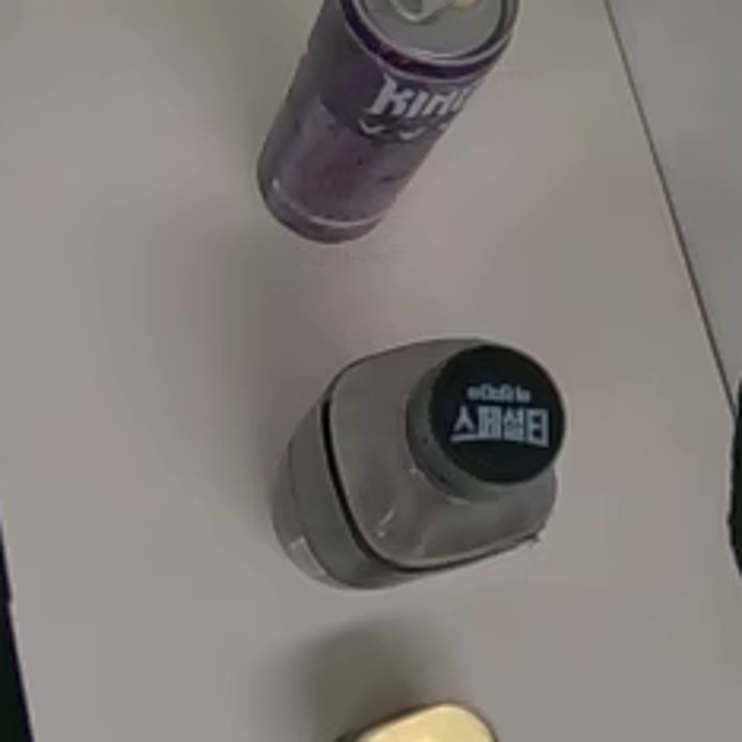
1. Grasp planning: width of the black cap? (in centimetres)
3.7 cm
